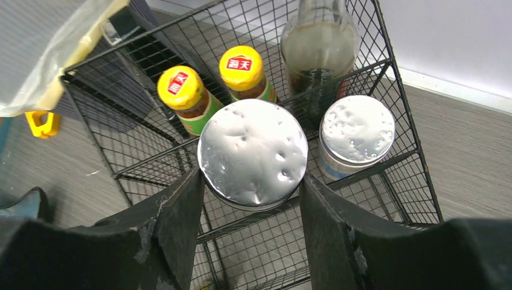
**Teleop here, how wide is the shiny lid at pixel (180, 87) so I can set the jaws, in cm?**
3.4

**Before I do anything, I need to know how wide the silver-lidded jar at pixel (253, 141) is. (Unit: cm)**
5.4

